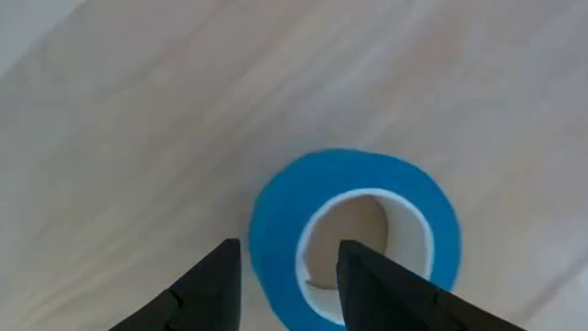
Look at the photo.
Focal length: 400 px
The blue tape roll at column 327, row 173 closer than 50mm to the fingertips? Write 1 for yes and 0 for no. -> 1
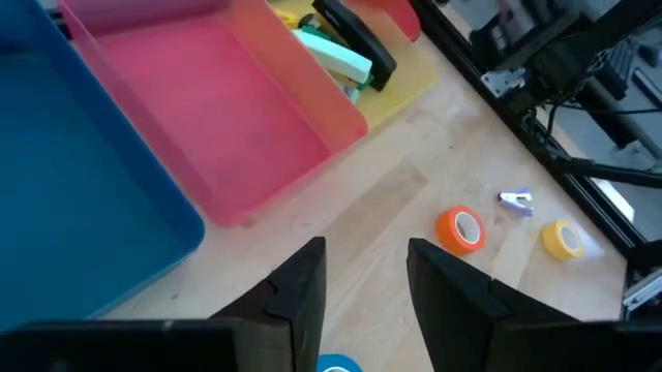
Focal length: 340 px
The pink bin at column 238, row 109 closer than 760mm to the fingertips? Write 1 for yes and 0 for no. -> 1
